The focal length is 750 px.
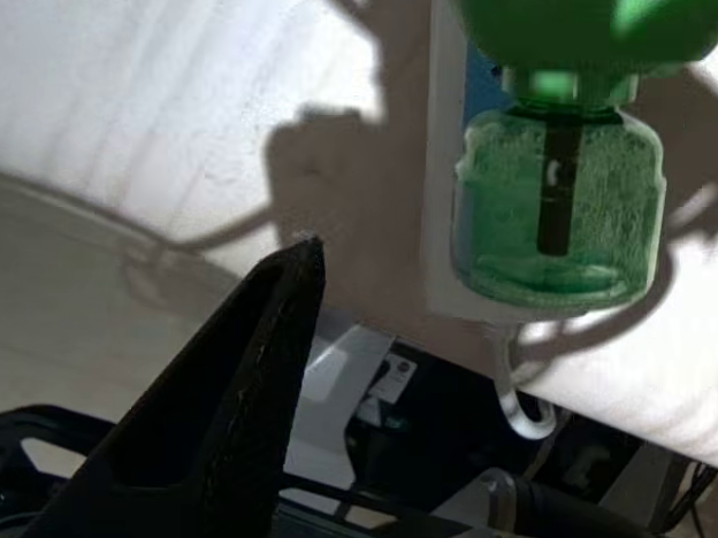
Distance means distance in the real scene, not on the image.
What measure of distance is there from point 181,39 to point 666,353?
21.1 centimetres

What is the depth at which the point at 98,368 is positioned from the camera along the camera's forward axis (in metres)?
1.097

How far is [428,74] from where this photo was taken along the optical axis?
256mm

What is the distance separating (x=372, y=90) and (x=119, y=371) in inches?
36.16

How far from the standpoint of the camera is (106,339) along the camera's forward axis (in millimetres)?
1078

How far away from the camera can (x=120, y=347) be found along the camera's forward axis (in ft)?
3.549

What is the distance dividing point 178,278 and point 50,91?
795 mm

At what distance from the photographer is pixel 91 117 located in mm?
274

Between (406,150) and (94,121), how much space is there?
0.104m

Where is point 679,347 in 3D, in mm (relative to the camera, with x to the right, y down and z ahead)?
(129, 32, 285)

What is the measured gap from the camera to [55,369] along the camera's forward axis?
3.610ft

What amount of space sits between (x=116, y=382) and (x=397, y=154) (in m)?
0.922

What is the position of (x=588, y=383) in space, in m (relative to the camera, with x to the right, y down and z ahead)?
(0.094, 0.047, 0.294)

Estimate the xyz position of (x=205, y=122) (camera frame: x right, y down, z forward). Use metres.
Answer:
(-0.049, -0.049, 0.271)

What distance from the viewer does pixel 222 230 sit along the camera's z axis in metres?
0.285

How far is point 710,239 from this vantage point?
0.871 feet

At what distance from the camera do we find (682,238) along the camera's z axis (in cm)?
26.6

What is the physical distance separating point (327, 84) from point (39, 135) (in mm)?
99
